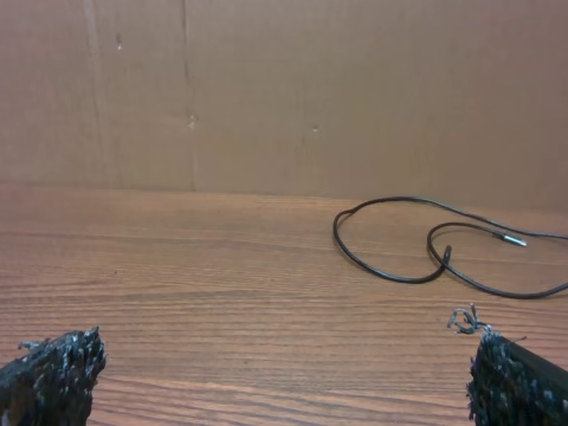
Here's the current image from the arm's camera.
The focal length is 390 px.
> Please give distance of pixel 492,150 from pixel 206,166. I need it in centimetres.
45.1 cm
> Please give distance of pixel 507,315 from pixel 567,55. I need it in centimetres.
39.2 cm
> Please give distance of pixel 6,163 from pixel 162,55. I need it in centimetres.
33.4 cm
> Pixel 492,150 or pixel 507,315: which one is nearer the camera?
Pixel 507,315
> Work out how far pixel 206,166 is from the camera's viewpoint. I need it in centimetres.
62.4 cm
> Would you say pixel 162,55 is behind pixel 6,163, depth-wise, from the camera's view? True or false?
False
> Estimate the distance between the camera and pixel 340,253. I need it in centimetres.
47.8 cm
